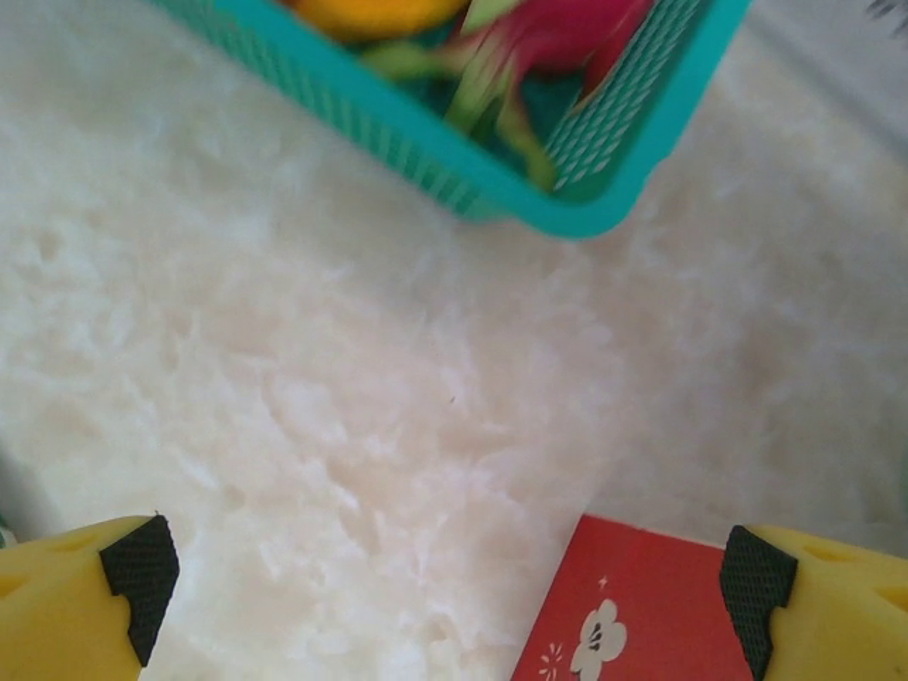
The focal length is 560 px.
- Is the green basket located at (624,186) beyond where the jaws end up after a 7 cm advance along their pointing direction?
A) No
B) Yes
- B
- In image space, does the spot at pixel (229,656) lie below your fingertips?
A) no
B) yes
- B
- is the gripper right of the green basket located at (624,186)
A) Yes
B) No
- B
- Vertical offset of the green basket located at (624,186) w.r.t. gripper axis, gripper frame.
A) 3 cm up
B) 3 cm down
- A
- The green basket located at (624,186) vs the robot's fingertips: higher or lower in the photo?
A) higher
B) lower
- A
